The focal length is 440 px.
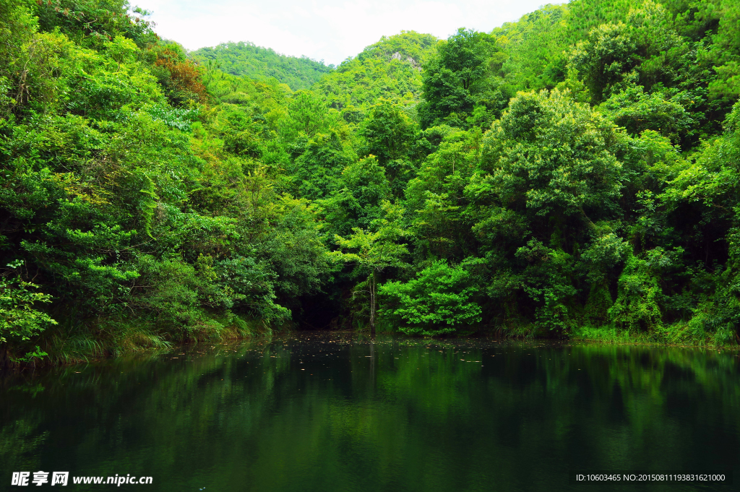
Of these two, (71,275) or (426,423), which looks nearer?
(426,423)

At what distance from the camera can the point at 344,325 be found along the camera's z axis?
26.5 m

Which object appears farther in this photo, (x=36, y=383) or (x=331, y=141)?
(x=331, y=141)

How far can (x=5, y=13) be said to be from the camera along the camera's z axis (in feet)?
28.0

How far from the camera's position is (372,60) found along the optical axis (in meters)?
53.3

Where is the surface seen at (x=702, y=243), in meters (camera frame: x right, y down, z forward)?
(12.76, -0.08, 16.89)

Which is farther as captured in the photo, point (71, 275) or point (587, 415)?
point (71, 275)

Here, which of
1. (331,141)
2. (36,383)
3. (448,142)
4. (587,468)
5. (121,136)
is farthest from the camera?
(331,141)

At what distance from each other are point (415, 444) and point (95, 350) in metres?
9.67

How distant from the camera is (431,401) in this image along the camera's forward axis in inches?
252

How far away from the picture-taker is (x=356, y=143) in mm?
31984

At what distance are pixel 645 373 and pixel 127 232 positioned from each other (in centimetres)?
1147

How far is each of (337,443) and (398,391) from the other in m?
2.90

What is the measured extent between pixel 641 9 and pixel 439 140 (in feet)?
38.9

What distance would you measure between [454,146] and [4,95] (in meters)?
18.0

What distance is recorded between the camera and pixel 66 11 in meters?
10.8

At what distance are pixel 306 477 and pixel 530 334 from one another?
16407 millimetres

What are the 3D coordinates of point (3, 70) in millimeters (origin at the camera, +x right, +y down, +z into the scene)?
(-7105, -3409, 8531)

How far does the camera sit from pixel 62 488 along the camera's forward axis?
3.39 meters

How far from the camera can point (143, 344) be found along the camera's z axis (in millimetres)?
12797

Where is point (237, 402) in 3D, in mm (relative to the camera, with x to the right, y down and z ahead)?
(-1901, 2238, 6301)

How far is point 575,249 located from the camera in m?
18.2

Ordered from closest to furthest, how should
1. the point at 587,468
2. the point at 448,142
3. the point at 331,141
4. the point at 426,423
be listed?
1. the point at 587,468
2. the point at 426,423
3. the point at 448,142
4. the point at 331,141
